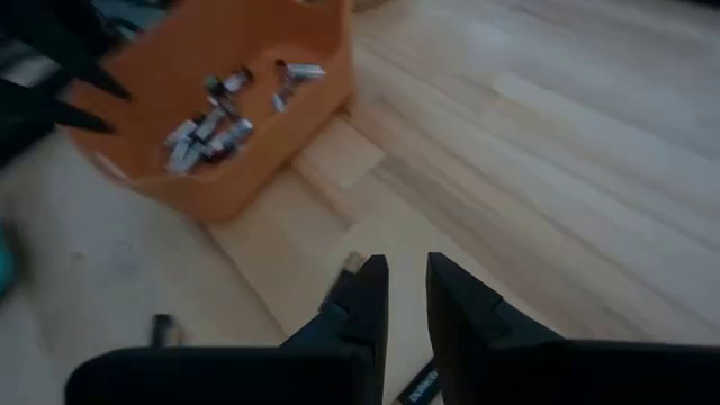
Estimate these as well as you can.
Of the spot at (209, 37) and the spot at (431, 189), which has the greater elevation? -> the spot at (209, 37)
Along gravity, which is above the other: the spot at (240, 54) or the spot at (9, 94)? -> the spot at (9, 94)
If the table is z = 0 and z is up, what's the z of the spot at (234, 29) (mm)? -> 41 millimetres
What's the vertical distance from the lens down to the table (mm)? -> 220 millimetres
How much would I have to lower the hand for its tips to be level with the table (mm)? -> 116 millimetres
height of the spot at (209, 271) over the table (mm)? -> 0 millimetres
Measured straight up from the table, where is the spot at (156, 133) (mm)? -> 20 millimetres
